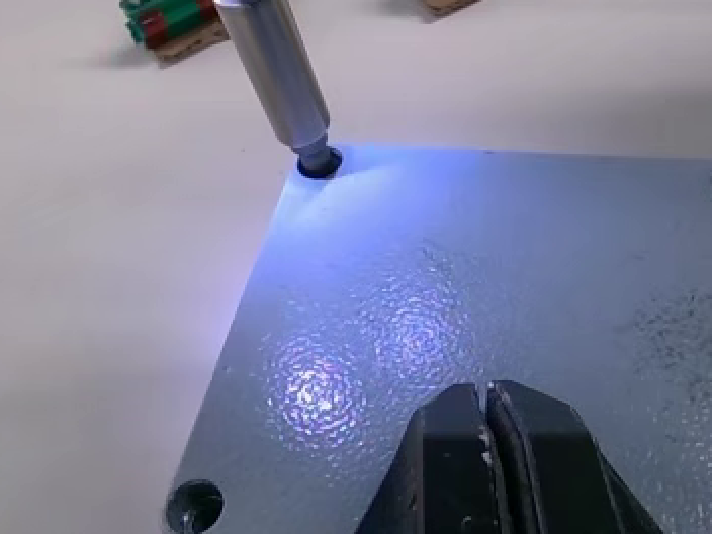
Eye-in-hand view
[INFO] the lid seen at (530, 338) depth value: 108 mm
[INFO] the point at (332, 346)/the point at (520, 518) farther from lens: The point at (332, 346)
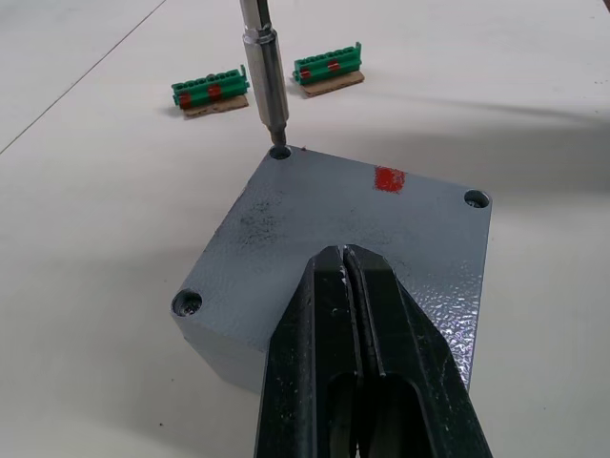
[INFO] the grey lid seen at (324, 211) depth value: 117 mm
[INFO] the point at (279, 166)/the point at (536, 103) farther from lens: The point at (536, 103)
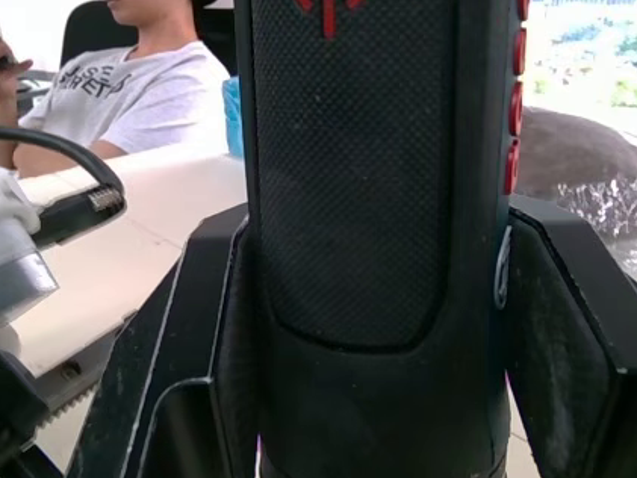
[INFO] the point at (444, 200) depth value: 69 mm
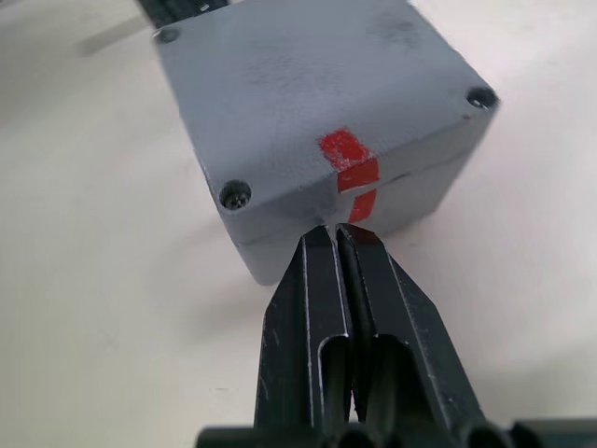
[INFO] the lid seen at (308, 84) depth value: 87 mm
